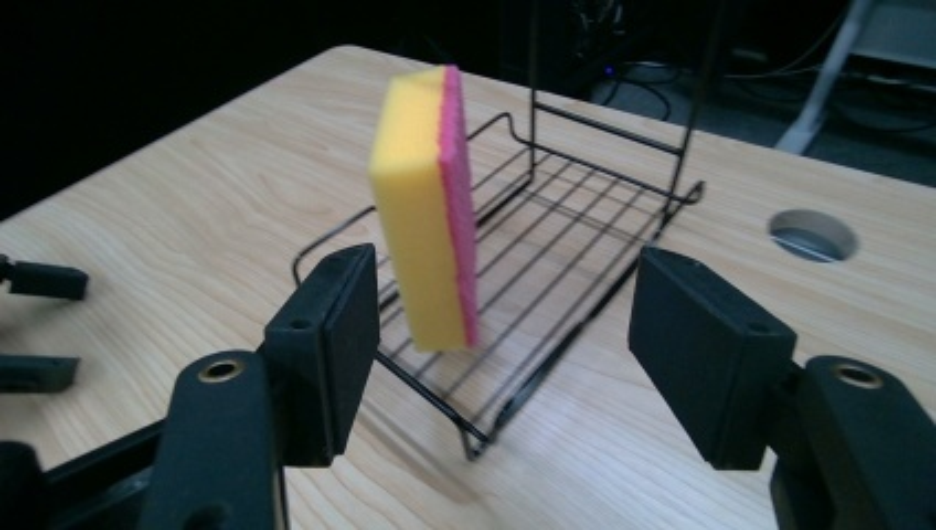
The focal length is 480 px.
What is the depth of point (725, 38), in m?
1.335
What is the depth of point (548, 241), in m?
0.326
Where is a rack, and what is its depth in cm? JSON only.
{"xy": [570, 215], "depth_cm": 34.2}
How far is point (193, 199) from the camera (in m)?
0.406
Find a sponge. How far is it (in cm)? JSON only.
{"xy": [420, 171], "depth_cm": 15.3}
